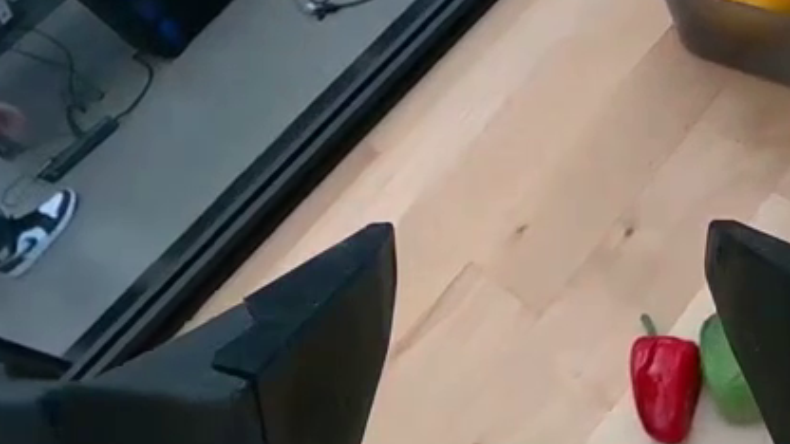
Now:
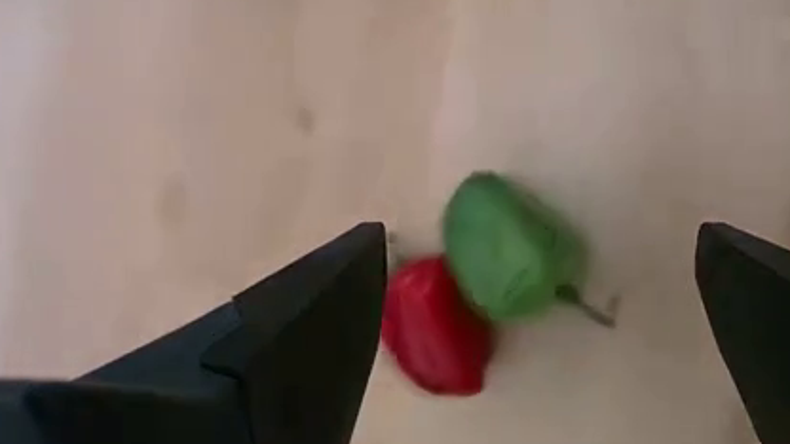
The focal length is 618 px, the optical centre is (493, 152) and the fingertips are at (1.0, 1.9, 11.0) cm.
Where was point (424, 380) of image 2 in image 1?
[649, 425]
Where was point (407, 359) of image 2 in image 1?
[643, 407]
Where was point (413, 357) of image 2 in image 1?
[649, 407]
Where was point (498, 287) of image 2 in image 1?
[728, 376]
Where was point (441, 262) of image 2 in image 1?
[691, 350]
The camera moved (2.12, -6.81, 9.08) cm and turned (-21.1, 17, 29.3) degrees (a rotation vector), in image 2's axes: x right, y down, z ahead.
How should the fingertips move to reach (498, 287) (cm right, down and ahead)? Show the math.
In image 1: (728, 376)
Lens distortion: small
With the camera's turn undone = (728, 376) rotated by (21.1, -17, -29.3) degrees = (551, 56)
Parallax in y = 56 - 287 = -231 px
Pixels from centre = 56 - 152 = -96 px
Depth = (focal length × move down - pixels from centre × move ahead) / parallax = (618 × (-6.81) - (-96) × 9.08) / (-231) = (-4208.58 - (-871.68)) / (-231) = -3336.9 / (-231) = 14.4 cm
Right of the camera = (x - centre x) × depth / focal length = (498 - 493) × 14.4 / 618 = 0.1 cm
Down from the camera = (y - centre y) × depth / focal length = (287 - 152) × 14.4 / 618 = 3.1 cm
From the fingertips = (right, down, depth) - fingertips = (0.1, 3.1, 14.4) - (1.0, 1.9, 11.0) = (-0.9, 1.2, 3.4) cm
Would closing now pinch that exact spot? no
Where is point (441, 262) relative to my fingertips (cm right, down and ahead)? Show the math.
In image 1: (691, 350)
Lens distortion: small
With the camera's turn undone = (691, 350) rotated by (21.1, -17, -29.3) degrees = (514, 52)
Parallax in y = 52 - 262 = -210 px
Pixels from centre = 52 - 152 = -100 px
Depth = (focal length × move down - pixels from centre × move ahead) / parallax = (618 × (-6.81) - (-100) × 9.08) / (-210) = (-4208.58 - (-908)) / (-210) = -3300.58 / (-210) = 15.7 cm
Right of the camera = (x - centre x) × depth / focal length = (441 - 493) × 15.7 / 618 = -1.3 cm
Down from the camera = (y - centre y) × depth / focal length = (262 - 152) × 15.7 / 618 = 2.8 cm
From the fingertips = (right, down, depth) - fingertips = (-1.3, 2.8, 15.7) - (1.0, 1.9, 11.0) = (-2.3, 0.9, 4.7) cm
Would closing now pinch that exact spot? no
